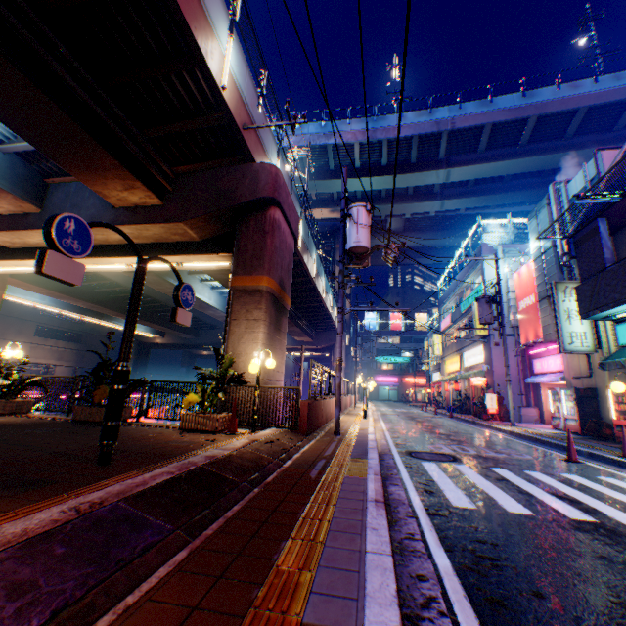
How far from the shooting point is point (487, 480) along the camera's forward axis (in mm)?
6180

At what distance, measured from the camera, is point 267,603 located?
202 centimetres

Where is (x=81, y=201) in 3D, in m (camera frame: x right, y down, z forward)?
(-9.15, -4.43, 12.38)

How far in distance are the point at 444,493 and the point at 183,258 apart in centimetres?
1203

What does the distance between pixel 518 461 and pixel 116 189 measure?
15.1 m

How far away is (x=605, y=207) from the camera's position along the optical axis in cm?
968

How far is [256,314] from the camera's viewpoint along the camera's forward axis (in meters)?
10.6

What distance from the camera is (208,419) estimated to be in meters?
7.84

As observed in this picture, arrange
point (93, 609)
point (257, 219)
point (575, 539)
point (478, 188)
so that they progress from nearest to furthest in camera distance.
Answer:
point (93, 609) < point (575, 539) < point (257, 219) < point (478, 188)

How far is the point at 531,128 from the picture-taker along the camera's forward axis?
2738 cm

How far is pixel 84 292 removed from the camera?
1062 inches

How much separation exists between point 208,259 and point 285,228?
11.2 ft

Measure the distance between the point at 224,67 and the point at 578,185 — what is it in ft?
55.8

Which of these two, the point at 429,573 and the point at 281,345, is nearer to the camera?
the point at 429,573

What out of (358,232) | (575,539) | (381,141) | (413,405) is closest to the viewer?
(575,539)

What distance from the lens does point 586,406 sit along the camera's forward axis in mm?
14078

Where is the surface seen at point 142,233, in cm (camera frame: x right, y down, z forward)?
(-669, -312, 1227)

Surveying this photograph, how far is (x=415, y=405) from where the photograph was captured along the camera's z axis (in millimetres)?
44188

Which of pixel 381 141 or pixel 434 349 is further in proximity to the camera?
pixel 434 349

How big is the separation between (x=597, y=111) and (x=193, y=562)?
127 ft

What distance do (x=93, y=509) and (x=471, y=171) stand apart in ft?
121

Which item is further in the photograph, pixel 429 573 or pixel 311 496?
pixel 311 496

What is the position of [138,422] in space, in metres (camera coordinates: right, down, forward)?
(-5.17, 3.23, 9.27)
